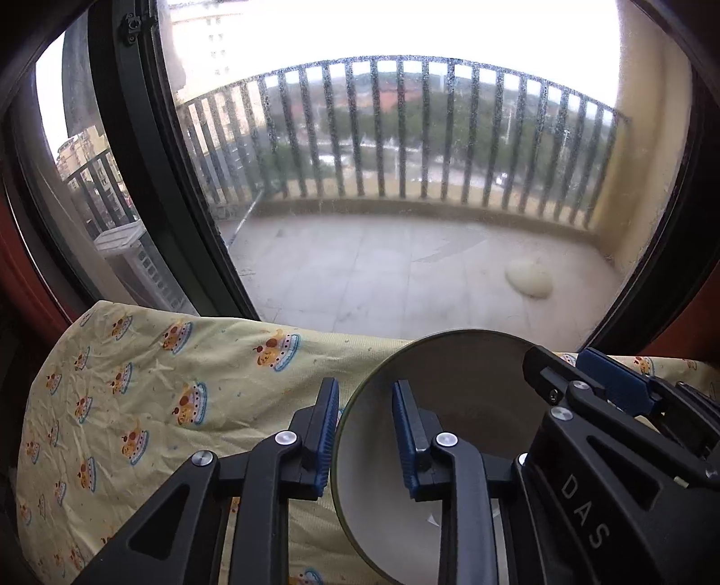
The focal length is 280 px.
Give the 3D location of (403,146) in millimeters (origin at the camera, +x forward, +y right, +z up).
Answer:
(273, 46, 193)

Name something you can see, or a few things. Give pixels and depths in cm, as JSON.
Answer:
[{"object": "yellow cartoon-print tablecloth", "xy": [148, 382], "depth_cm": 19.8}]

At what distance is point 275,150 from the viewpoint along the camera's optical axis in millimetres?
299

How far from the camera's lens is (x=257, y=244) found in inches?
16.87

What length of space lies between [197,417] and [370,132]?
1.088 ft

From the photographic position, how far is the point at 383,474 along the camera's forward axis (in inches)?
4.29

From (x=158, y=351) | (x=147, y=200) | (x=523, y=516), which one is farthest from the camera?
(x=147, y=200)

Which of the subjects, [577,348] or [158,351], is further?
[577,348]

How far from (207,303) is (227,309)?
0.051m

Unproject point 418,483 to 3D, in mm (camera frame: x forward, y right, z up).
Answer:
(64, 15, -46)

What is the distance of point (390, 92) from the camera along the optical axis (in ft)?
0.737

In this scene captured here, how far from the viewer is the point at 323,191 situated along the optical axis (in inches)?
13.35

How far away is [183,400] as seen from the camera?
186 millimetres

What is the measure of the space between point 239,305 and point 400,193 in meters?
0.385

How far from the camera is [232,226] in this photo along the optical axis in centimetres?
40.4

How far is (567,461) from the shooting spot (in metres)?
0.040

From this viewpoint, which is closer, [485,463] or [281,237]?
[485,463]

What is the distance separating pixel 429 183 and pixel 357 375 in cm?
24.3
